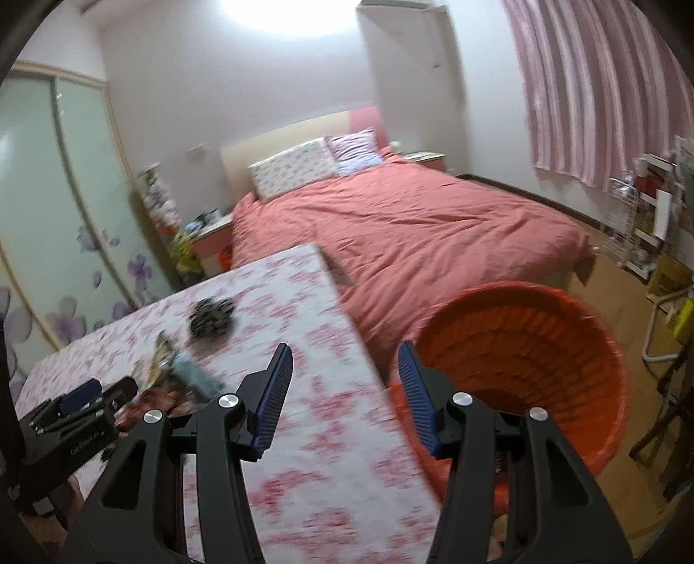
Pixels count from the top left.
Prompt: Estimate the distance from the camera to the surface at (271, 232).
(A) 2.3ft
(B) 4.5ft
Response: B

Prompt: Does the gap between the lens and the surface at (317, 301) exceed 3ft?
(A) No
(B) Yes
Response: A

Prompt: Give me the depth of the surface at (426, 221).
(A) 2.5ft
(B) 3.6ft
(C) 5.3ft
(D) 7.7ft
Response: B

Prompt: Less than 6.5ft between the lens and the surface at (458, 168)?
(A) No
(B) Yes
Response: A

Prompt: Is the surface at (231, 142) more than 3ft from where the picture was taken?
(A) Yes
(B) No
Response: A

